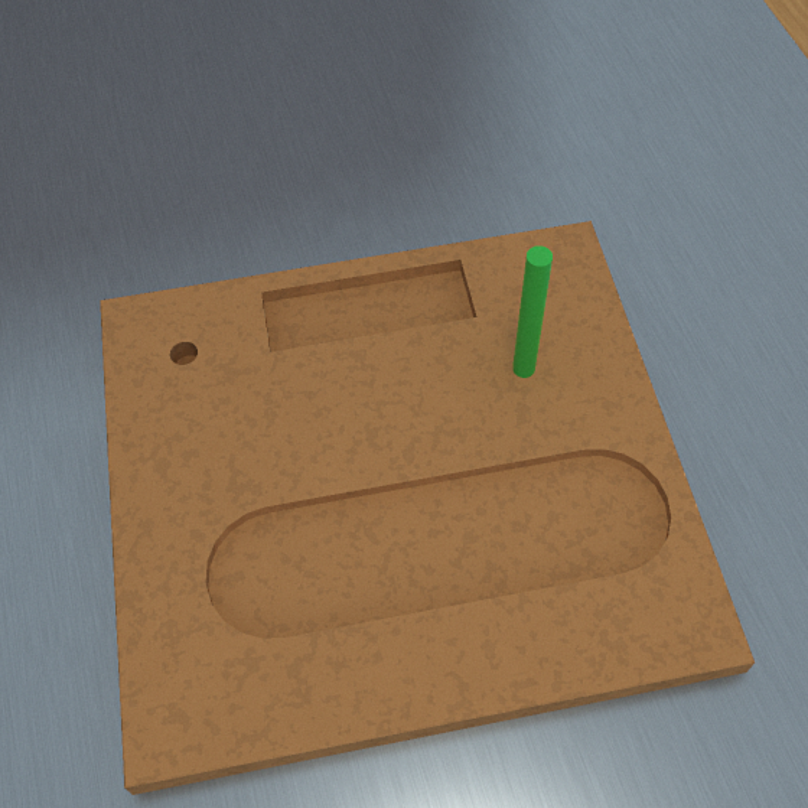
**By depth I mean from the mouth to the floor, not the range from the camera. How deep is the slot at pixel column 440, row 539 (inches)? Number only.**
0.2

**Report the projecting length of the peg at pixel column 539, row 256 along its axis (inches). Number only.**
2.4

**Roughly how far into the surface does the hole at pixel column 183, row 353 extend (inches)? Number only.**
0.3

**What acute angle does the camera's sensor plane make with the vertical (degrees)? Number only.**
59

